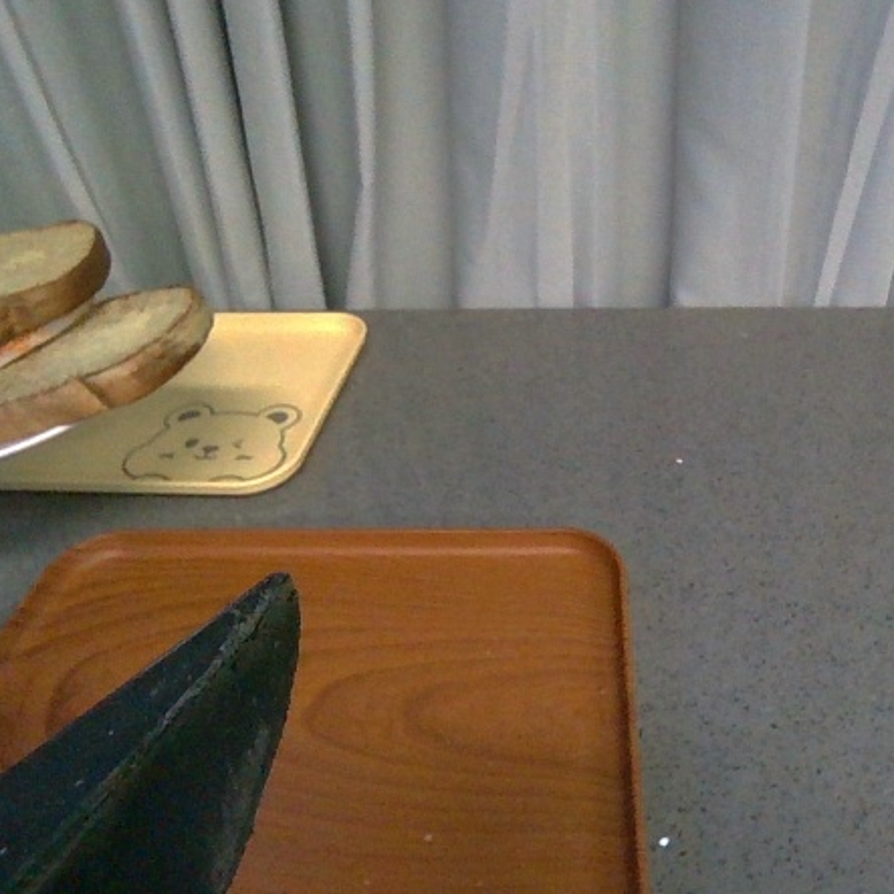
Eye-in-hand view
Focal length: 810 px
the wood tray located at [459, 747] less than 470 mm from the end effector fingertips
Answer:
yes
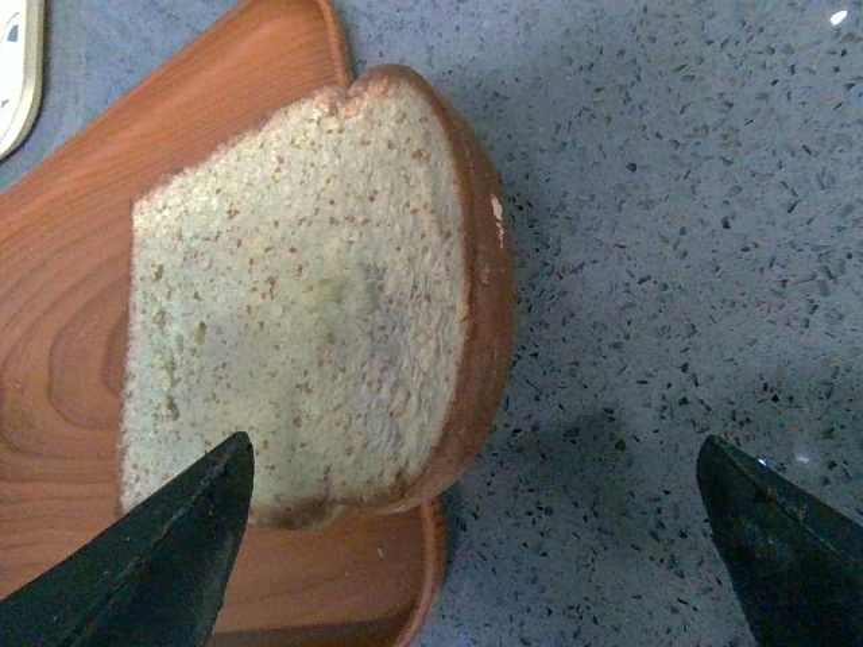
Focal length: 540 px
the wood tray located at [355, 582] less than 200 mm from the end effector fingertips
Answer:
yes
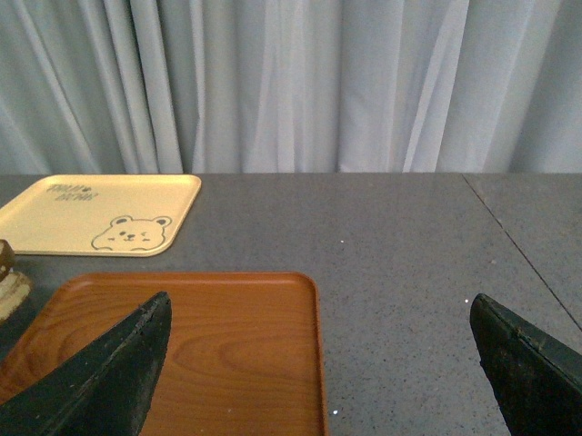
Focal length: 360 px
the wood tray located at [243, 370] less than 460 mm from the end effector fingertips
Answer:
yes
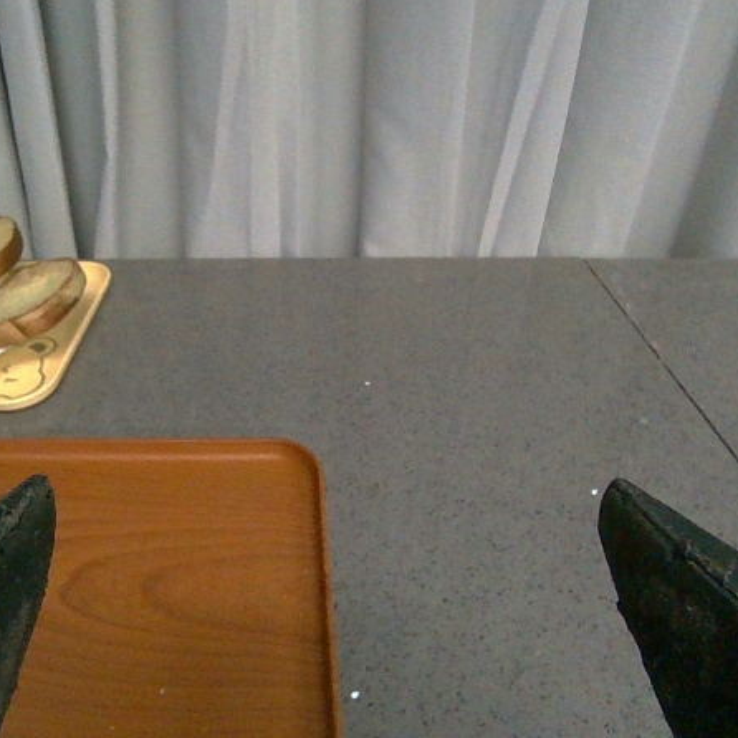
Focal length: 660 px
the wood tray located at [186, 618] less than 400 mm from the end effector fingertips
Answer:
yes
